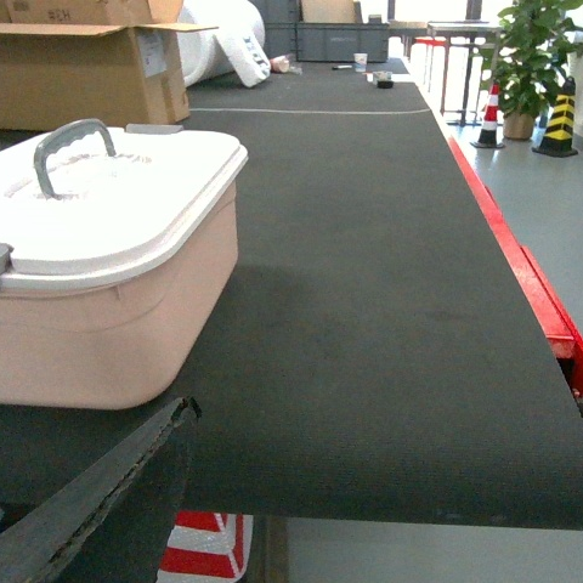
Operator: How far are the pincers' tips from the box near x=94, y=328, in inches?
Robot: 11.8 in.
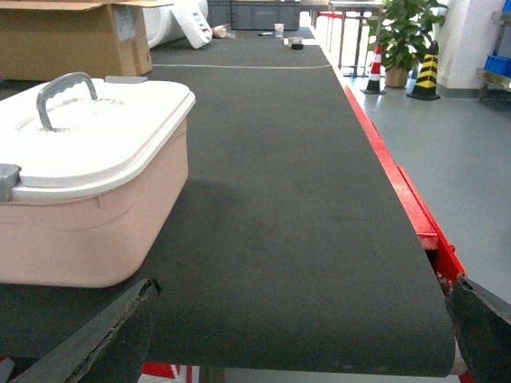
Operator: How far are the pincers' tips from the box near x=74, y=218, in inches?
Robot: 11.6 in.
